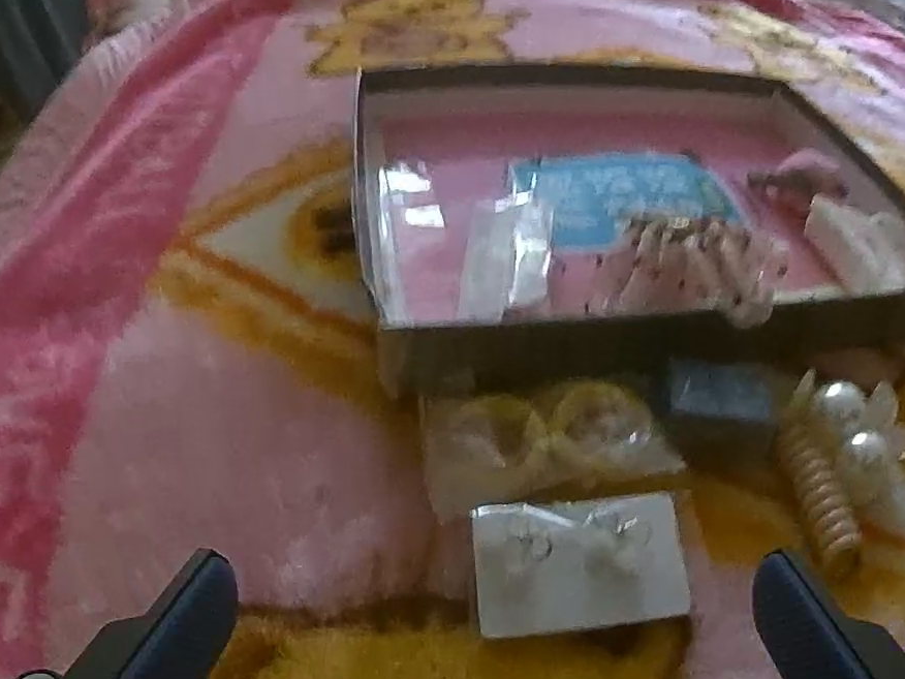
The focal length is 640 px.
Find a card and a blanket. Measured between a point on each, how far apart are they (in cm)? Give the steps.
Card: at (581, 568), depth ≈ 18.4 cm
Blanket: at (286, 448), depth ≈ 22.2 cm
Gap across the image ≈ 10.6 cm
Depth gap = 22.2 - 18.4 = 3.8 cm
Distance = √(gap across the image² + depth gap²) = √(10.6² + 3.8²) = 11.3 cm
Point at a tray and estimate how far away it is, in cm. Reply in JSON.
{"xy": [658, 334], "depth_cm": 22.5}
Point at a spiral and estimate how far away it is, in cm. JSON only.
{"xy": [823, 496], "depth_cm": 20.2}
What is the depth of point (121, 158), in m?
0.351
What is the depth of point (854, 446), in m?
0.203
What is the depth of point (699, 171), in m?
0.351
